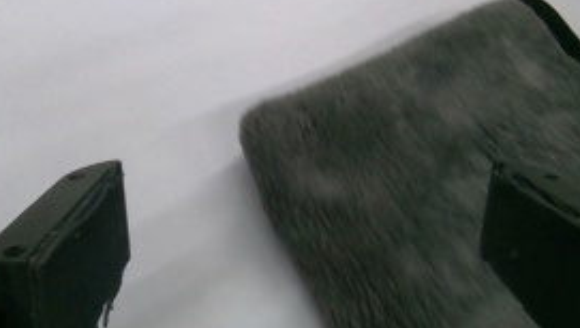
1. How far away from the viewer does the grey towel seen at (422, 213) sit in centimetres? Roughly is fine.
15
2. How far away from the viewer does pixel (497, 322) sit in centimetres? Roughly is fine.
13
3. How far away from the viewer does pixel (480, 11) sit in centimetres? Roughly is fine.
19
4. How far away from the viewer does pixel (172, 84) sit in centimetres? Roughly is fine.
18
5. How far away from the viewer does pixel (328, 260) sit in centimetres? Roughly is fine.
14
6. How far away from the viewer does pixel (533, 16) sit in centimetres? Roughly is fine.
20
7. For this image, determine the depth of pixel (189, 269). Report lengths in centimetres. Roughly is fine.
14
